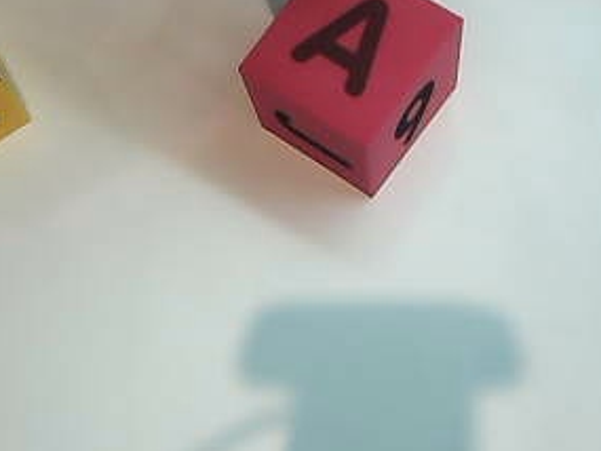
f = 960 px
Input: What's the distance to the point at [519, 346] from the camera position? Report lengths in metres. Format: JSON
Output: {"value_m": 0.323}
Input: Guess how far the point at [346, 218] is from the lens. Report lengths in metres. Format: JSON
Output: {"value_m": 0.341}
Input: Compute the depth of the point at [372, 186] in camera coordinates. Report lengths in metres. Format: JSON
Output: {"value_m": 0.333}
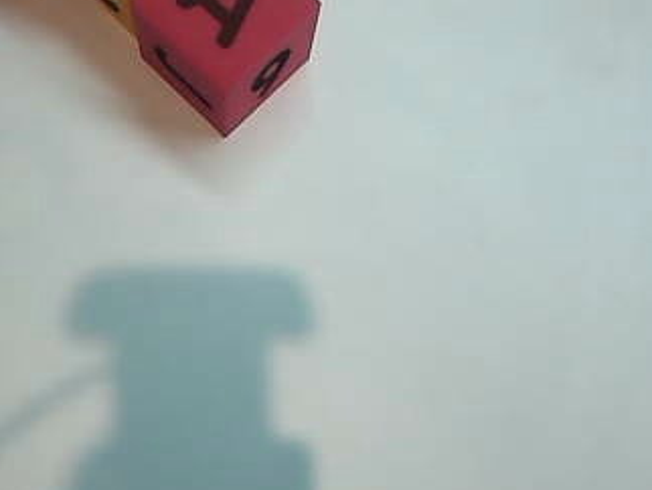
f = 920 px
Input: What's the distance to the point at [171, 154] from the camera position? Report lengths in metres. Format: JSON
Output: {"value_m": 0.373}
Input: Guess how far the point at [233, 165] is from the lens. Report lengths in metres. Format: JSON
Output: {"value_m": 0.375}
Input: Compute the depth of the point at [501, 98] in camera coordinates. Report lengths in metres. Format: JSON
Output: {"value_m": 0.394}
